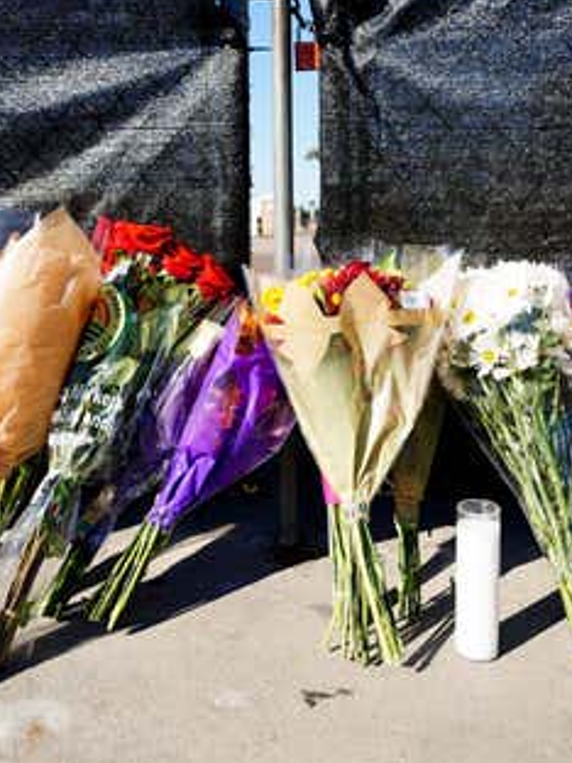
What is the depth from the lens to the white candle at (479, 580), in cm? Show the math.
Edges: (478, 499), (475, 662)
Actual span parallel to the image plane ≈ 40.9 cm
Apparent span = √((478 − 475)² + (662 − 499)²) = 163 px
Focal length ≈ 960 px
Distance from the camera = focal length × actual span ÷ apparent span = 960 × 40.9 ÷ 163 = 240.9 cm
